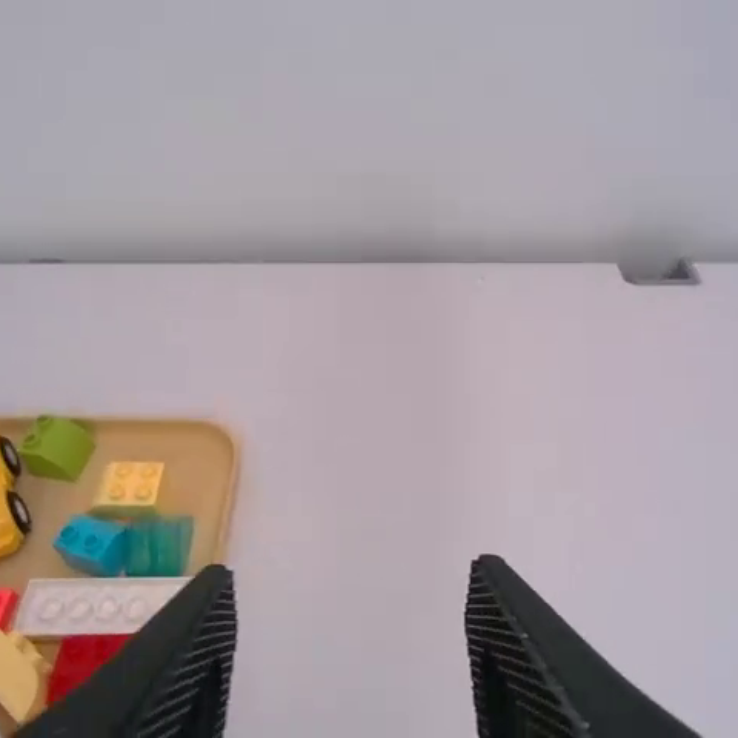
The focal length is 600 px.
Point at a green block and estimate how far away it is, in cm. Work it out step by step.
Pixel: (56, 446)
Edge pixels: (51, 479), (61, 418)
Apparent span = √((61 - 51)² + (479 - 418)²) = 62 px
Actual span ≈ 4.1 cm
Depth = focal length × actual span / apparent span = 600 × 4.1 / 62 = 39.7 cm
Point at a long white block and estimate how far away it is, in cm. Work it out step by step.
Pixel: (100, 609)
Edge pixels: (101, 578), (101, 634)
Apparent span = 634 - 578 = 56 px
Actual span ≈ 3.1 cm
Depth = focal length × actual span / apparent span = 600 × 3.1 / 56 = 33.2 cm
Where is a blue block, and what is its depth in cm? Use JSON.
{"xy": [89, 545], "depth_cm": 33.8}
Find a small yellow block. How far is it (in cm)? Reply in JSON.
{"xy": [128, 488], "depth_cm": 37.2}
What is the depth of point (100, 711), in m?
0.054
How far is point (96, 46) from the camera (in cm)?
44.4
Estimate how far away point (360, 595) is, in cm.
34.8
